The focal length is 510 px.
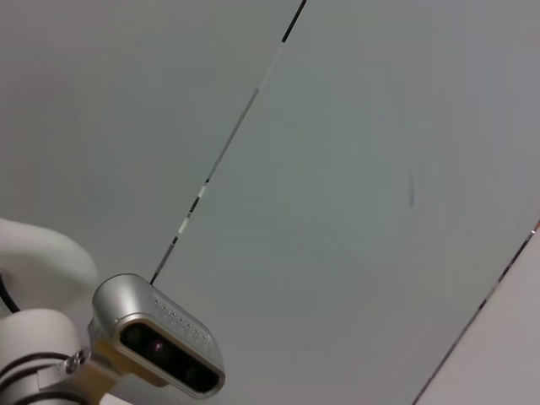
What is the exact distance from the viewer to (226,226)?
2.124 ft

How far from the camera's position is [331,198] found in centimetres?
64.1

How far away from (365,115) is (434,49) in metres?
0.106

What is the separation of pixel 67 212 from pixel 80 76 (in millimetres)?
166

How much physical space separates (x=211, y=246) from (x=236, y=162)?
0.115 meters

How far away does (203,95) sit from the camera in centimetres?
60.5

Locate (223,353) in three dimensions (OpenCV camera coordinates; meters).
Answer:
(-0.071, 0.202, 0.690)

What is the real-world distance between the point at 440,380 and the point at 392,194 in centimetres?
27.1

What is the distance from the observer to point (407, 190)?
64.1 cm

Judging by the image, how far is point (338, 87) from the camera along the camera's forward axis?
0.606 m

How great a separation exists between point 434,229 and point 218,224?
27.4cm

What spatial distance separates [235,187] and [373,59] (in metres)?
0.224

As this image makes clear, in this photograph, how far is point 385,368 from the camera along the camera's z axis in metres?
0.705

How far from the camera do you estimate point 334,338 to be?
0.691m

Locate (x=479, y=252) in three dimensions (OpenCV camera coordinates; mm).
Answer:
(263, 63, 665)

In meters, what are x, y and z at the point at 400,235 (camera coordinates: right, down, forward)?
(0.160, 0.041, 0.656)

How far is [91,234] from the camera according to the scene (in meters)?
0.644

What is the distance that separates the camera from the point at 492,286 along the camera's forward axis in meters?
0.676
